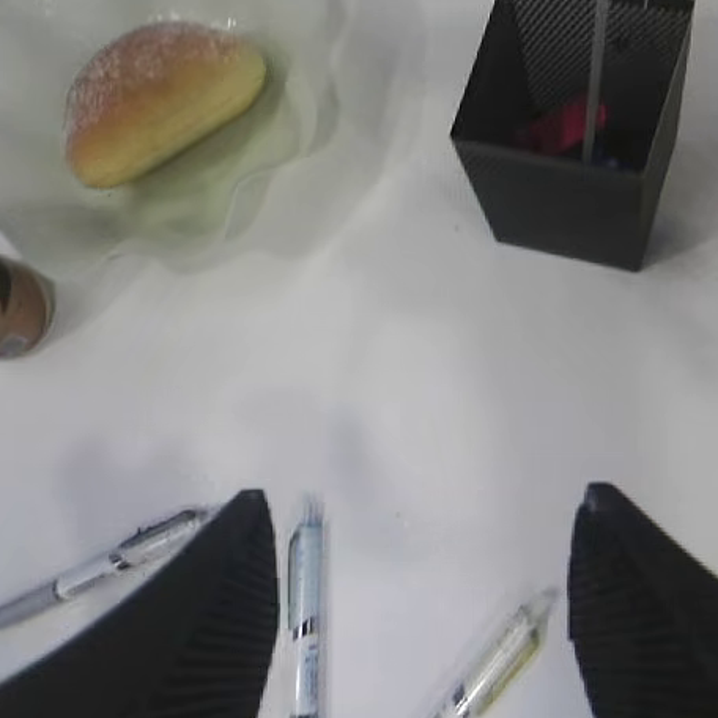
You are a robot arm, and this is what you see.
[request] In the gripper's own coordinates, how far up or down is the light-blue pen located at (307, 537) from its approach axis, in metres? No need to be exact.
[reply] 0.16 metres down
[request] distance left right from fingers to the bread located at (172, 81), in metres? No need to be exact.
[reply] 0.12 metres to the left
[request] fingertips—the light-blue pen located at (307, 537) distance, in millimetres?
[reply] ~255 millimetres
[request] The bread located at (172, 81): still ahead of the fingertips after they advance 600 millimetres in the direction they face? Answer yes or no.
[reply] no
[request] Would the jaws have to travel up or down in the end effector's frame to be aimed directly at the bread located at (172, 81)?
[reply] up
